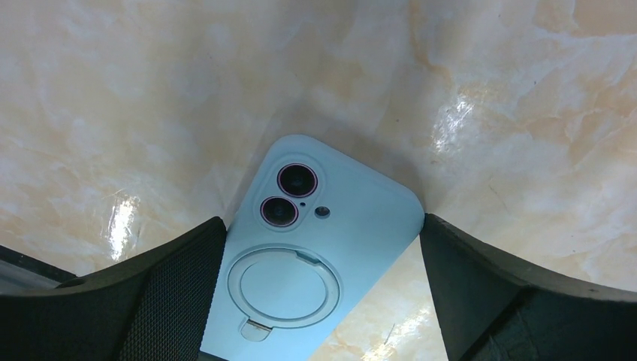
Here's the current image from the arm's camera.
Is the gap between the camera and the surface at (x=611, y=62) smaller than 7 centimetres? no
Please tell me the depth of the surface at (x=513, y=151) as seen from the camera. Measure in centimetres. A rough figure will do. 13
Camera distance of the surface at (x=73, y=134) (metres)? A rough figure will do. 0.14
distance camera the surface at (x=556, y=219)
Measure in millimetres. 149
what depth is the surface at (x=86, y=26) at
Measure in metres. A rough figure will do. 0.12
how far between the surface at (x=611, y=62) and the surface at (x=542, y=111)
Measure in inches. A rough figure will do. 1
